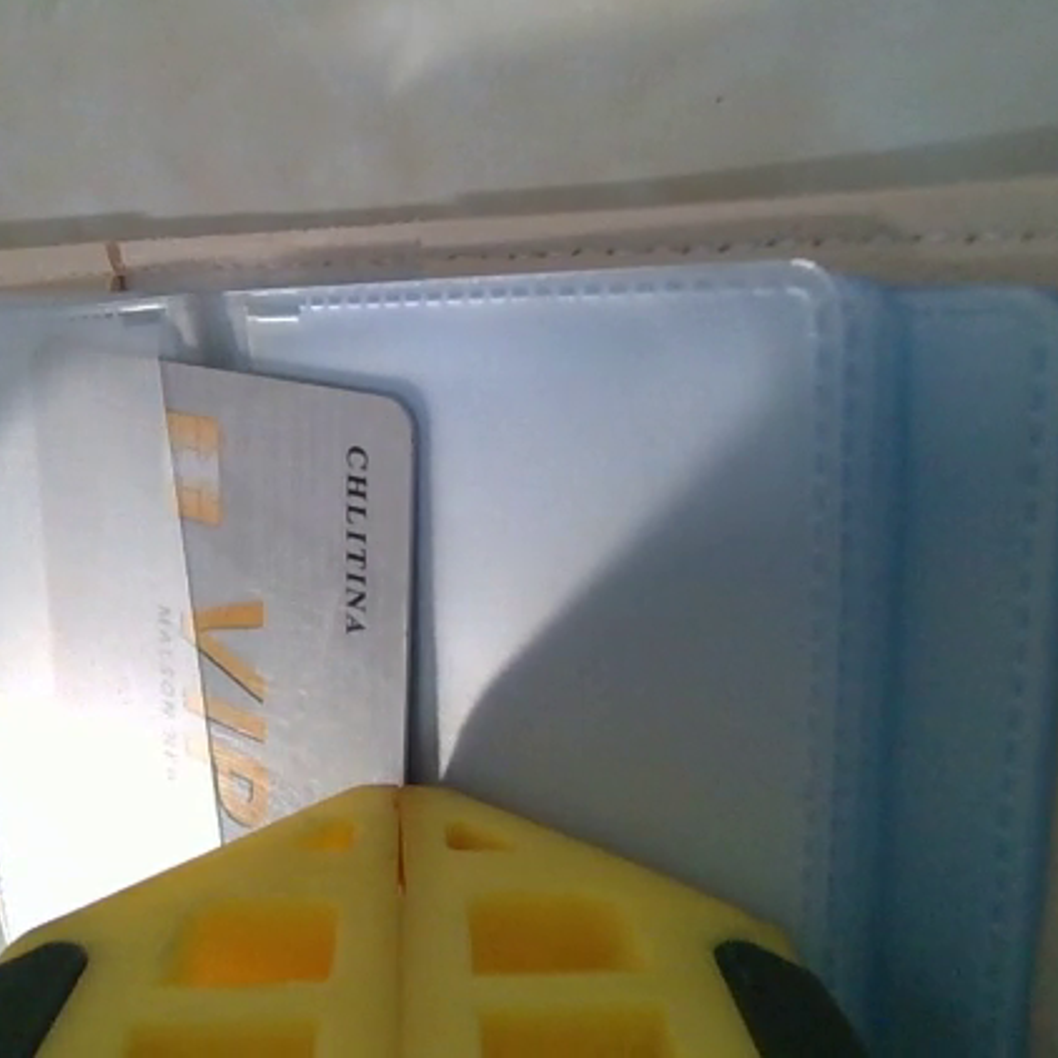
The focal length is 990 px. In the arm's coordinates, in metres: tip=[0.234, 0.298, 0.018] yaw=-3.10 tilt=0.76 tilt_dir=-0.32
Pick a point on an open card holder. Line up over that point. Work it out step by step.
Open card holder: pixel (991, 610)
Where the gripper would land: (446, 806)
Gap right in the image ≈ 0.044 m
Gap up in the image ≈ 0.032 m
Image right, in the arm's axes = (cos(yaw), sin(yaw)) = (cos(-3.10), sin(-3.10)) = (-0.999, -0.042)
Image up, in the arm's axes = (-sin(yaw), cos(yaw)) = (0.042, -0.999)
Move = gap right · image right + gap up · image up = 0.044 · (-0.999, -0.042) + 0.032 · (0.042, -0.999) = (-0.043, -0.034) m
Target = tip + move = (0.234, 0.298) + (-0.043, -0.034) = (0.191, 0.264) m
Distance to move = √((-0.043)² + (-0.034)²) = 0.055 m
Lined up already (within 0.02 m)? 0.055 ≥ 0.02, so no
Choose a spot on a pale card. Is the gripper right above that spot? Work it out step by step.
Pale card: pixel (277, 582)
Where the gripper would land: (446, 806)
Gap right in the image ≈ -0.015 m
Gap up in the image ≈ 0.023 m
Image right, in the arm's axes = (cos(yaw), sin(yaw)) = (cos(-3.10), sin(-3.10)) = (-0.999, -0.042)
Image up, in the arm's axes = (-sin(yaw), cos(yaw)) = (0.042, -0.999)
Move = gap right · image right + gap up · image up = -0.015 · (-0.999, -0.042) + 0.023 · (0.042, -0.999) = (0.016, -0.022) m
Target = tip + move = (0.234, 0.298) + (0.016, -0.022) = (0.250, 0.276) m
Distance to move = √(0.016² + (-0.022)²) = 0.027 m
Lined up (within 0.02 m)? 0.027 ≥ 0.02, so no
